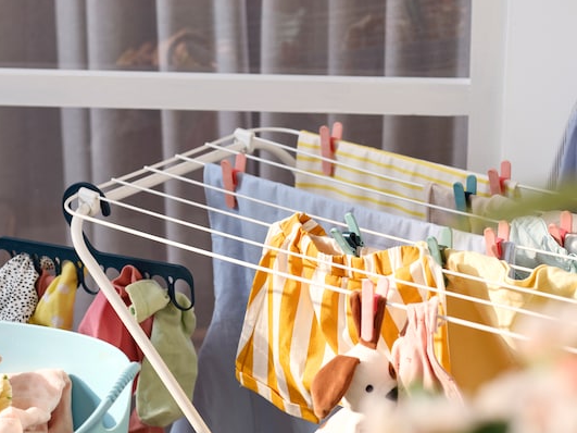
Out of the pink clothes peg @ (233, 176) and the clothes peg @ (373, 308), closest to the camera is the clothes peg.
